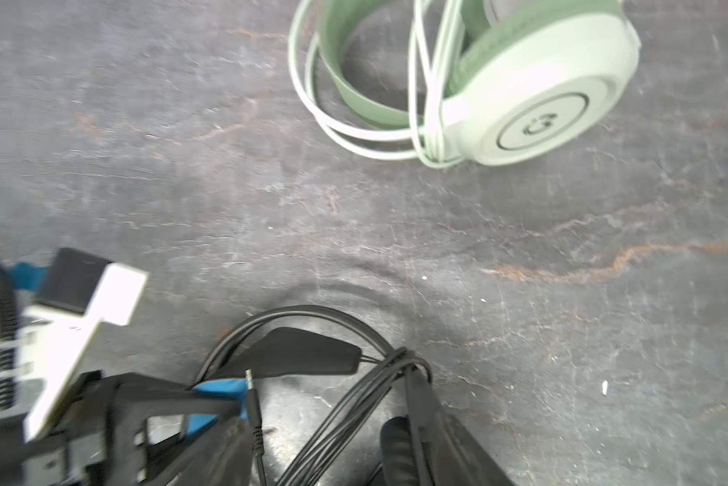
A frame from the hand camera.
To lose sight of the mint-green headphones at (542,70) as quickly as possible by panning, which way should the camera go, left or right?
[1] right [2] left
[2]

Viewed in portrait after a clockwise quarter-turn, does the ear cushion at (582,1) lie toward the top or bottom?
[1] top [2] bottom
[2]

